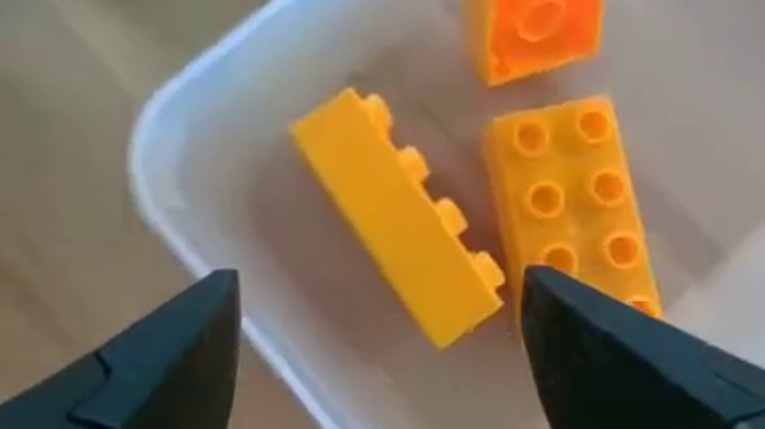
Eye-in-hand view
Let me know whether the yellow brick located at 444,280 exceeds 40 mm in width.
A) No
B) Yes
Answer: A)
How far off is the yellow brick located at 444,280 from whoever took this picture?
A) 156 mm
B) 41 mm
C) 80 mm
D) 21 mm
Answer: A)
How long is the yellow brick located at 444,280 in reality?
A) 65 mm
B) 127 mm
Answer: A)
